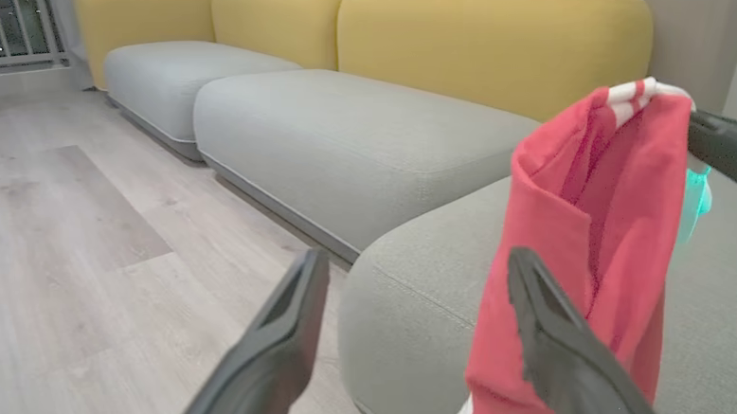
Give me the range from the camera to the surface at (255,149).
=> The camera is 1.35 m from the surface at (255,149).
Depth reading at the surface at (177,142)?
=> It's roughly 1.83 m from the lens.
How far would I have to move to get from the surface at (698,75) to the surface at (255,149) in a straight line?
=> roughly 1.21 m
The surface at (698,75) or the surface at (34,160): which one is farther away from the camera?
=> It's the surface at (34,160).
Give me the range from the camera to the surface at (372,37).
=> Looks like 1.72 m.
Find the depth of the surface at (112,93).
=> Roughly 2.42 m from the viewpoint.
